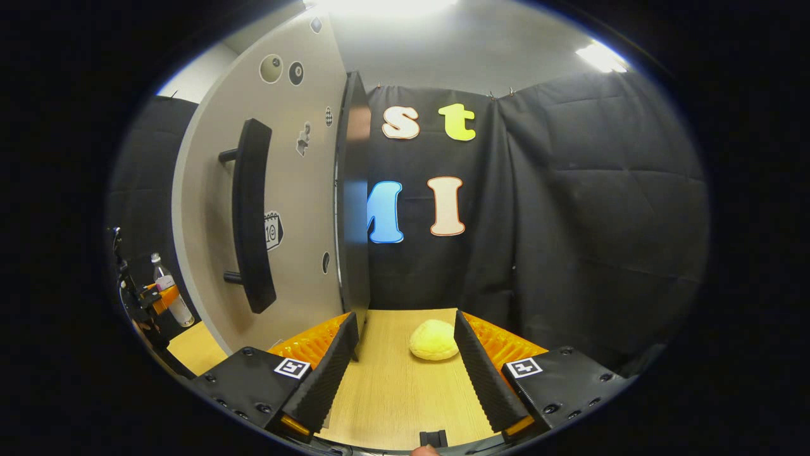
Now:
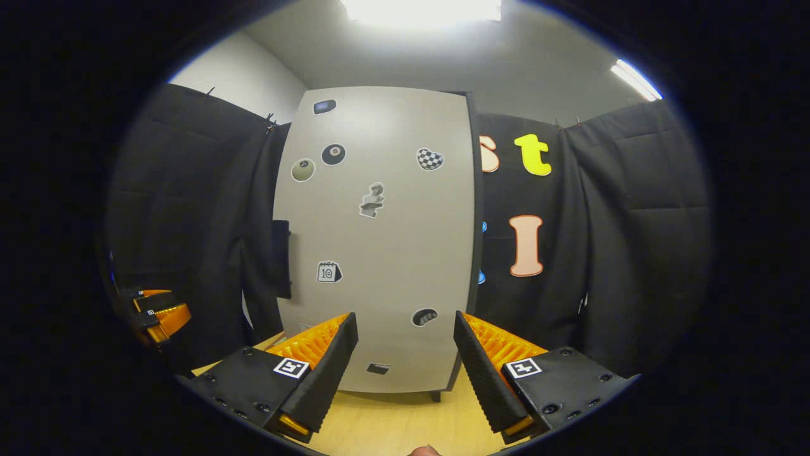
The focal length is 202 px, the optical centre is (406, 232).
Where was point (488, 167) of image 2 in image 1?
[407, 134]
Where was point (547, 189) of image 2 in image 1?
[469, 153]
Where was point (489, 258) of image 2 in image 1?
[406, 217]
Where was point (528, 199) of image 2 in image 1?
[449, 162]
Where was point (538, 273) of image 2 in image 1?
[461, 233]
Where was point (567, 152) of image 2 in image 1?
[496, 119]
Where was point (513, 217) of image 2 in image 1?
[431, 179]
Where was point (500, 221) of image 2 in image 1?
[418, 182]
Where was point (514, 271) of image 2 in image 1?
[434, 230]
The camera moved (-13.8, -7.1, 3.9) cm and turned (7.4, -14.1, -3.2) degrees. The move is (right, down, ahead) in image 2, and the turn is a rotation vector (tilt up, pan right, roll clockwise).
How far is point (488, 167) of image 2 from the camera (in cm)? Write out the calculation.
Match in image 1: (407, 134)
Lens distortion: too large to triangulate
Depth by eye ≈ 83.4 cm
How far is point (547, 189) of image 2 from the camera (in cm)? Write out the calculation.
Match in image 1: (469, 153)
Lens distortion: too large to triangulate
Depth by eye ≈ 78.2 cm
